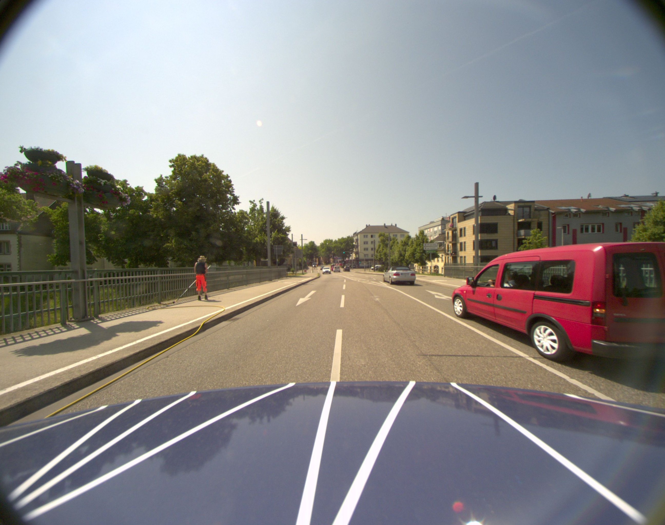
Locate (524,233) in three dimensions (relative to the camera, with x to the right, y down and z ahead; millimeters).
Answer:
(29689, -4929, 36335)

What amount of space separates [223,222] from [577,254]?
53340 mm

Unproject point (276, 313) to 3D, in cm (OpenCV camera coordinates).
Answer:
(-196, 167, 805)

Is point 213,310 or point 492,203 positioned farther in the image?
point 492,203

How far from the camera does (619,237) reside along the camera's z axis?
36859 mm

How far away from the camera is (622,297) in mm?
2948

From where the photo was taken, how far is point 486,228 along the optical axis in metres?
38.4

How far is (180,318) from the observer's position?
6.91 m

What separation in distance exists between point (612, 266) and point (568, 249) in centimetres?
4880

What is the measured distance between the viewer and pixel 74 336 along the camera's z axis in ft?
17.0

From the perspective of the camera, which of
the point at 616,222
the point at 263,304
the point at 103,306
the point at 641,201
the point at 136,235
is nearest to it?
the point at 103,306

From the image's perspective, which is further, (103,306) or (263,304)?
(263,304)

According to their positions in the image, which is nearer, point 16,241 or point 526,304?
point 526,304

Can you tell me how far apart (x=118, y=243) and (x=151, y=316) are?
2845 cm

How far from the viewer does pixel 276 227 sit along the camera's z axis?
30180 mm

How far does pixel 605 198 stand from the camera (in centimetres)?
4219

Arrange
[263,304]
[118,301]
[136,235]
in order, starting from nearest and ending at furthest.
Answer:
1. [118,301]
2. [263,304]
3. [136,235]

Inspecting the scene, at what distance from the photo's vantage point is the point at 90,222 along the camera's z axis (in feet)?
91.9

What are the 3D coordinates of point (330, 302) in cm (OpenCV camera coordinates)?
(-14, 160, 1002)

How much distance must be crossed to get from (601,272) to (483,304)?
7.68 feet

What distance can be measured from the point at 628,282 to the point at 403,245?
43.4 metres

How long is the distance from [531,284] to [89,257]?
42.2m

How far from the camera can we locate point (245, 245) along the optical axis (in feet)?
95.6
